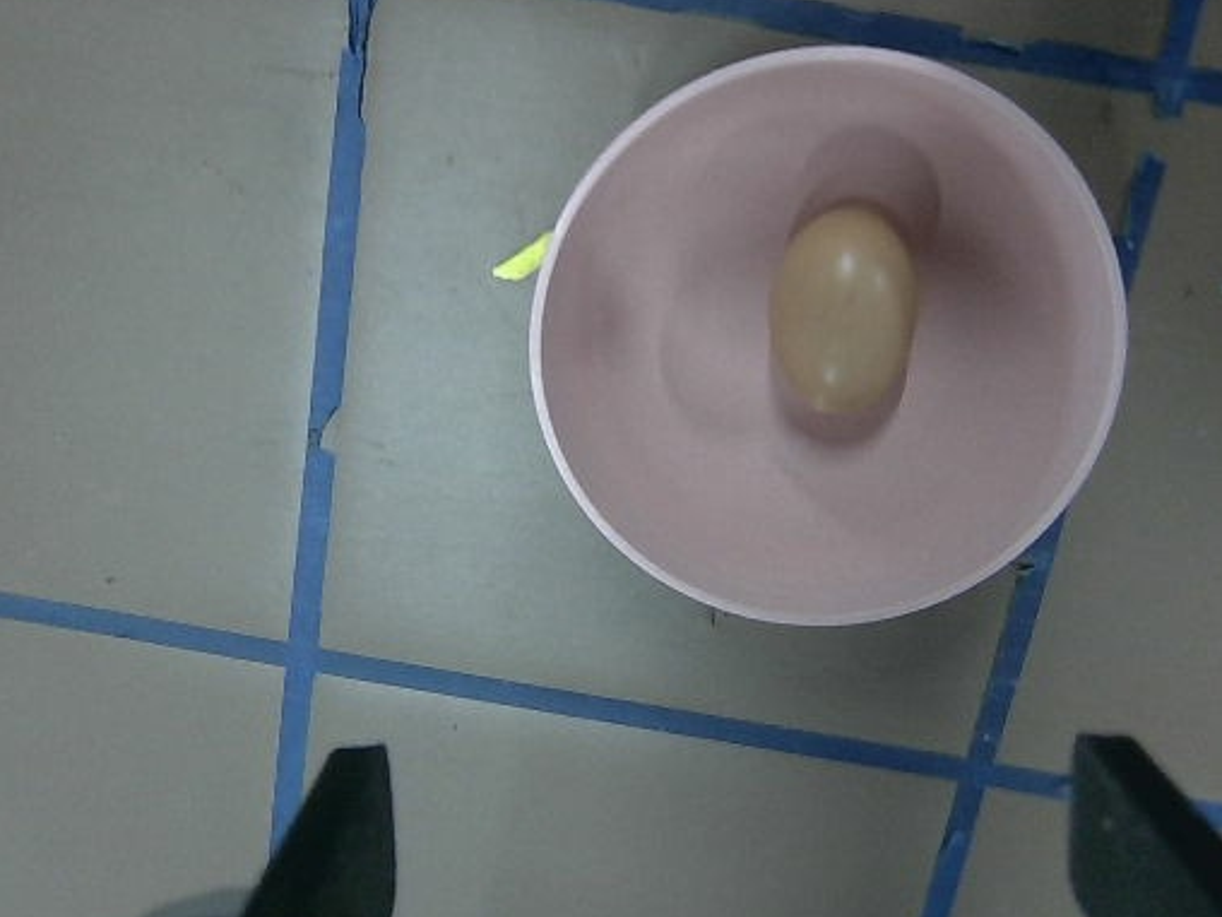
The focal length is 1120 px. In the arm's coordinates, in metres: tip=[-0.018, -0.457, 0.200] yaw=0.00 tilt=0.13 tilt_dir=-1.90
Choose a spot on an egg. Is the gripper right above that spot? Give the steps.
Egg: pixel (847, 285)
Going straight down, the gripper lands at: (705, 419)
Gap right in the image ~ 0.040 m
Gap up in the image ~ 0.044 m
Image right, in the arm's axes = (cos(yaw), sin(yaw)) = (cos(0.00), sin(0.00)) = (1.000, 0.000)
Image up, in the arm's axes = (-sin(yaw), cos(yaw)) = (0.000, 1.000)
Move = gap right * image right + gap up * image up = 0.040 * (1.000, 0.000) + 0.044 * (0.000, 1.000) = (0.040, 0.044) m
New position = tip + move = (-0.018, -0.457) + (0.040, 0.044) = (0.022, -0.413) m
Length of the move = sqrt(0.040**2 + 0.044**2) = 0.059 m
Lined up (within 0.02 m)? 0.059 >= 0.02, so no
